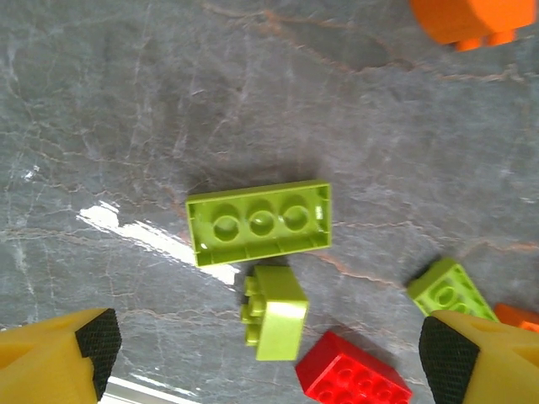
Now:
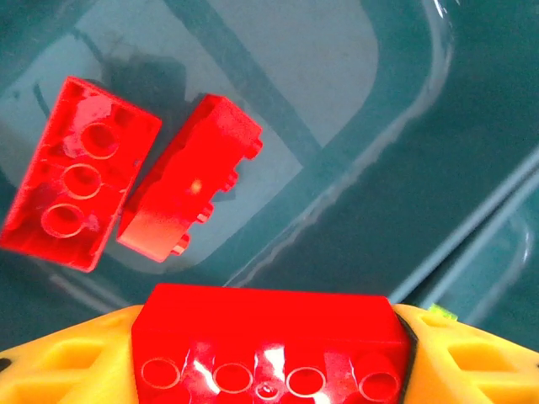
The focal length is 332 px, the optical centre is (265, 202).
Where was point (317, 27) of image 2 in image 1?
out of view
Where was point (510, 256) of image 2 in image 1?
out of view
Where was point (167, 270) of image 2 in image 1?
out of view
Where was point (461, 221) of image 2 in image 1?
out of view
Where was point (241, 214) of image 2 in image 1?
out of view
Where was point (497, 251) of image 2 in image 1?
out of view
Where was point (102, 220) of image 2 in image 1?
out of view
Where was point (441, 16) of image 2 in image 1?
out of view
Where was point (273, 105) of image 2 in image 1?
out of view
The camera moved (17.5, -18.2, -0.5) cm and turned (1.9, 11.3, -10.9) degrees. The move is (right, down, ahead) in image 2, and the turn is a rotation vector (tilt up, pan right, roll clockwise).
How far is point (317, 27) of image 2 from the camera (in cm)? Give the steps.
Same point in image 1: out of view, so can't triangulate
Depth by eye ~ 14.8 cm
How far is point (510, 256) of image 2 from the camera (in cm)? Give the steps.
Same point in image 1: out of view, so can't triangulate
Depth by eye ~ 24.6 cm
